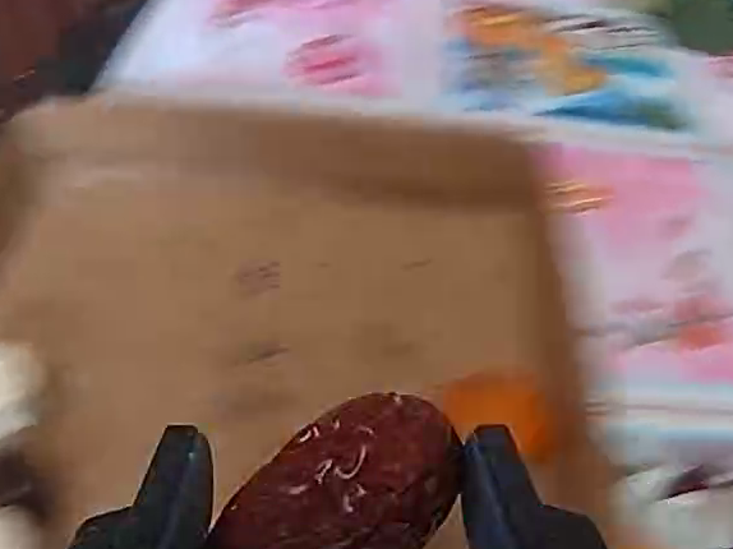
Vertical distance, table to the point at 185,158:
1.5 cm
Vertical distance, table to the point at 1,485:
2.2 cm
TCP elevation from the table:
8.7 cm
